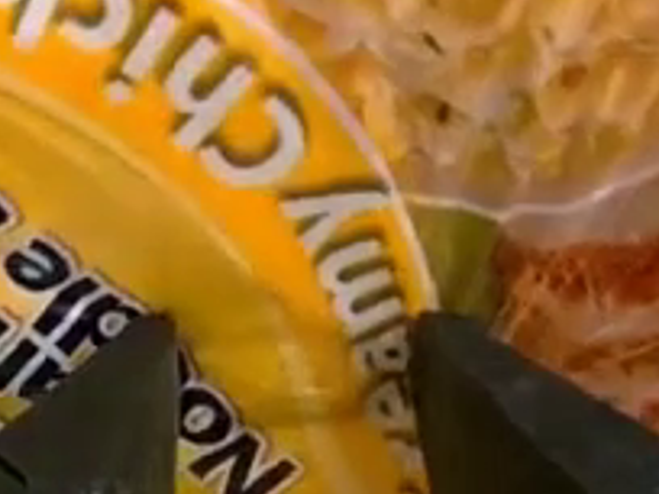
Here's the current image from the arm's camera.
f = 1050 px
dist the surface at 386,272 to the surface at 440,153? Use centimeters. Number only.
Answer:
1.2
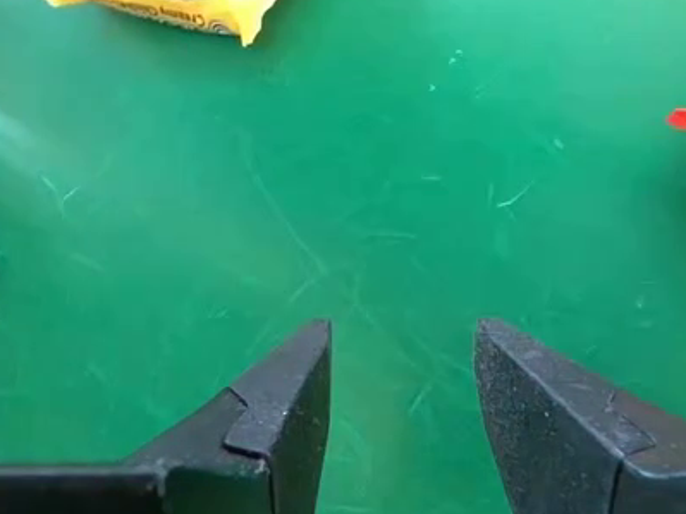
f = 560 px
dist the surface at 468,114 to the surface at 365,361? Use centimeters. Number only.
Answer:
10.1
